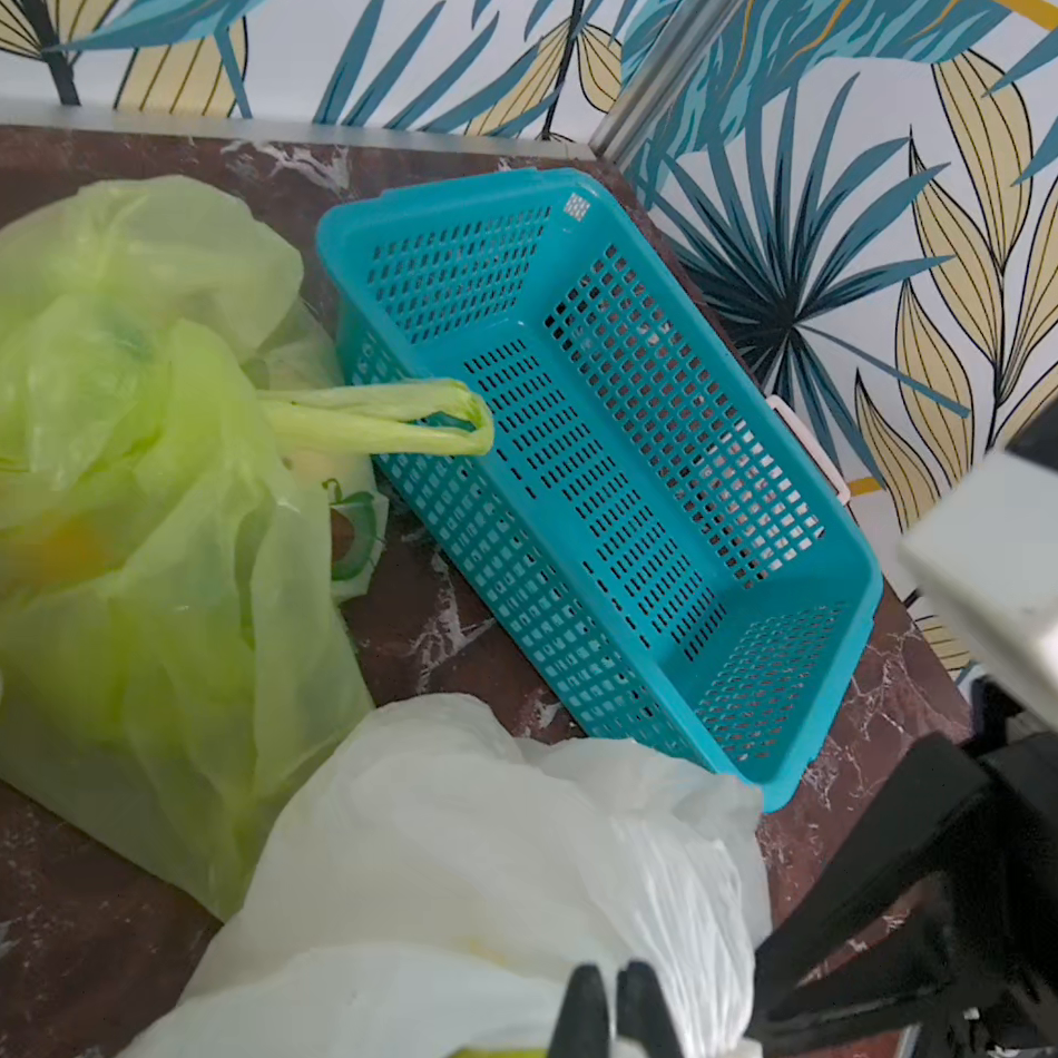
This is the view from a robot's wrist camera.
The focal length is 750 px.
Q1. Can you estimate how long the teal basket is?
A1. 35.6 cm.

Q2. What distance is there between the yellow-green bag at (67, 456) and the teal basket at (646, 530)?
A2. 38.9 cm or so.

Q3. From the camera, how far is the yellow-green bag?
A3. Around 22.4 cm.

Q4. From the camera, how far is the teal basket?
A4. The depth is 56.3 cm.

